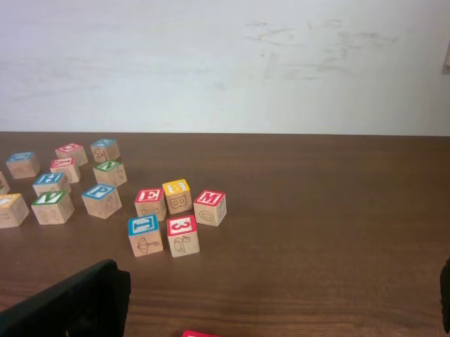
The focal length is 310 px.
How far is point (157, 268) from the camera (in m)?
0.32
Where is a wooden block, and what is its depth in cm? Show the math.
Position in the image: (143, 225)
Endpoints: (140, 216), (148, 252)
Span in pixels = sqrt((148 - 140)^2 + (252 - 216)^2) = 37 px
Actual span: about 4.1 cm
Distance = focal length * actual span / span in pixels = 310 * 4.1 / 37 = 34.4 cm
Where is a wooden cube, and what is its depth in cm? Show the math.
Position in the image: (6, 211)
Endpoints: (3, 194), (7, 227)
Span in pixels = sqrt((7 - 3)^2 + (227 - 194)^2) = 33 px
Actual span: about 4.1 cm
Distance = focal length * actual span / span in pixels = 310 * 4.1 / 33 = 38.5 cm
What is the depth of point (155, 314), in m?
0.27
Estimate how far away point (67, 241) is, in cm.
35.0
